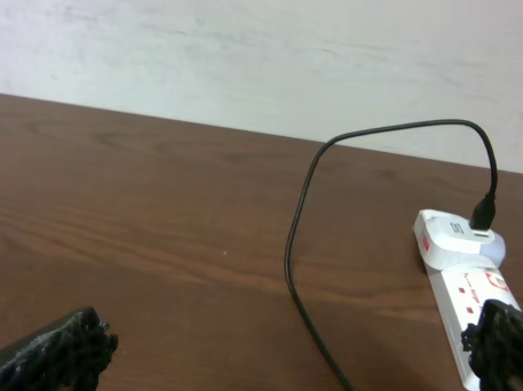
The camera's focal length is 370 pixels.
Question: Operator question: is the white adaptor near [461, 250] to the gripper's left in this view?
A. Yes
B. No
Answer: B

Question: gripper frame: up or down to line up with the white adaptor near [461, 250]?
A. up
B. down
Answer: B

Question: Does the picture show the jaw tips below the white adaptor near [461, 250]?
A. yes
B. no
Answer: A

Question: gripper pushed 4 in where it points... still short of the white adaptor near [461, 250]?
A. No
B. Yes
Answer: B

